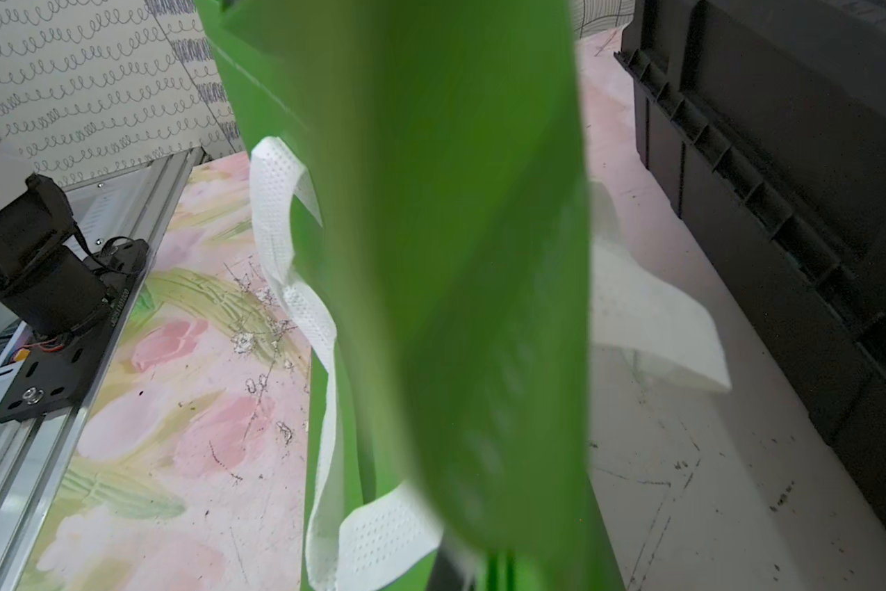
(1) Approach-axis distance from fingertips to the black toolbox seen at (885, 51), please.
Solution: about 5 inches
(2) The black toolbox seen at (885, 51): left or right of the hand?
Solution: right
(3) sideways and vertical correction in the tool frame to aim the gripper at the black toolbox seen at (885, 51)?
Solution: right: 6 inches and up: 3 inches
